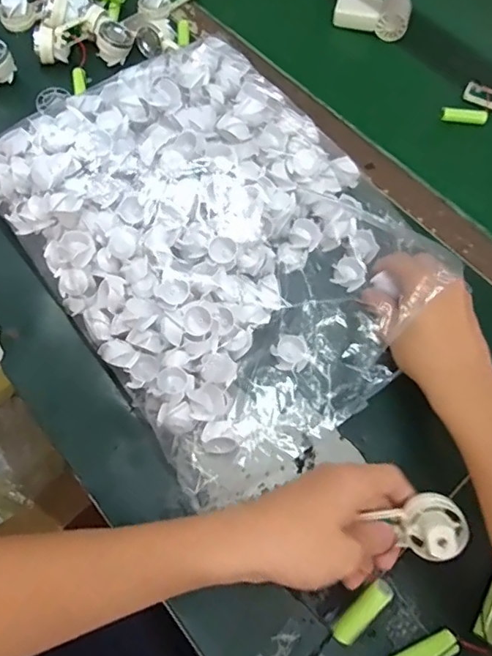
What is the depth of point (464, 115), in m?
0.591
